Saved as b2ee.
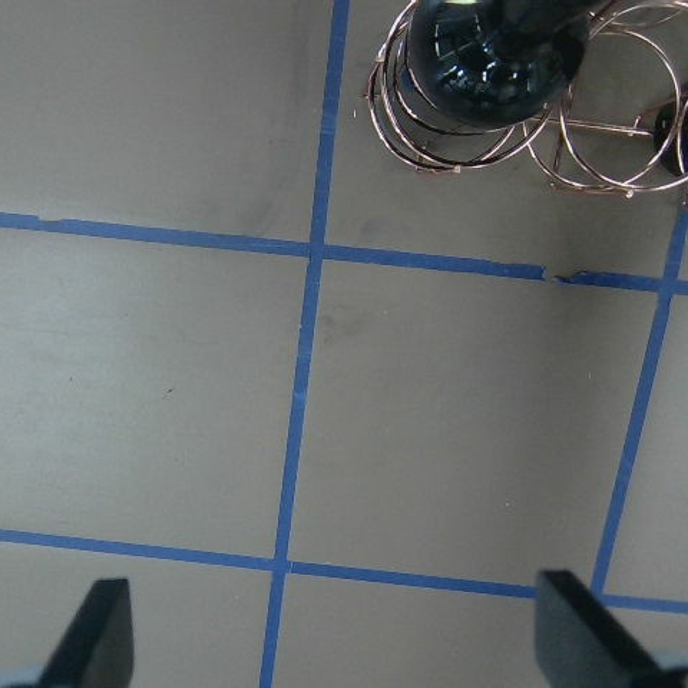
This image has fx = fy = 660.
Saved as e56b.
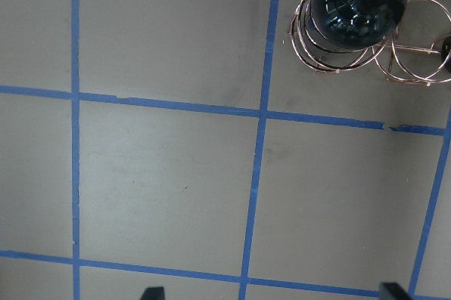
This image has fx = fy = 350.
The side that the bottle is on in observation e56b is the right.
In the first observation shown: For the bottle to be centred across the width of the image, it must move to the left.
